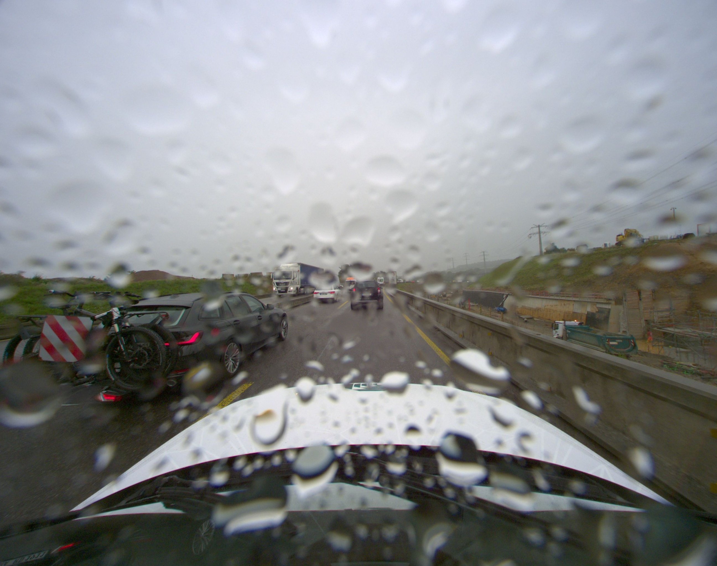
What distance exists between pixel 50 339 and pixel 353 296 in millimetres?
11712

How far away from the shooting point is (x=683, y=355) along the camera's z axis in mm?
29774

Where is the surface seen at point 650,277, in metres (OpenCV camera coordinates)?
(46.83, -0.68, 43.74)

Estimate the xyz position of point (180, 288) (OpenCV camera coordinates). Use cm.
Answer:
(-1992, 81, 2916)

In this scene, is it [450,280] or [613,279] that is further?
[613,279]

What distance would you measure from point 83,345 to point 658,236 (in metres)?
86.8

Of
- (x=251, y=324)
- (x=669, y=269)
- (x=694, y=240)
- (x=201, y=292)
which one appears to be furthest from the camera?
(x=694, y=240)

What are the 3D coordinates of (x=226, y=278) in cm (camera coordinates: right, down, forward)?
(-2418, -50, 4746)

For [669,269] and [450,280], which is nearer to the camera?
[450,280]

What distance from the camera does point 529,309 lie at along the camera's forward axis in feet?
223

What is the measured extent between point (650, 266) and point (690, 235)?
13675mm

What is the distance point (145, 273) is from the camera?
4450 centimetres

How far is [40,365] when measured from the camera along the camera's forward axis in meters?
2.72

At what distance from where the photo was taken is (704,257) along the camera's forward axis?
141 feet

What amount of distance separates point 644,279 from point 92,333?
6378 cm

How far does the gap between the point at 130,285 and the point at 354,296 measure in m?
23.1

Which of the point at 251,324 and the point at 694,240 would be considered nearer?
the point at 251,324

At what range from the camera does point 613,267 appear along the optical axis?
53.1 metres

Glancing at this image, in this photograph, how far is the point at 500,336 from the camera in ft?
14.3

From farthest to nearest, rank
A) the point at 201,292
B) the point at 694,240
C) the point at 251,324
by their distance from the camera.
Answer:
the point at 694,240 → the point at 251,324 → the point at 201,292

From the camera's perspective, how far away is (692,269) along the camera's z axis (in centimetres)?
4231

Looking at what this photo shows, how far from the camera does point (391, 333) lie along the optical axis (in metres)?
7.82

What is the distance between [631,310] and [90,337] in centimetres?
5860
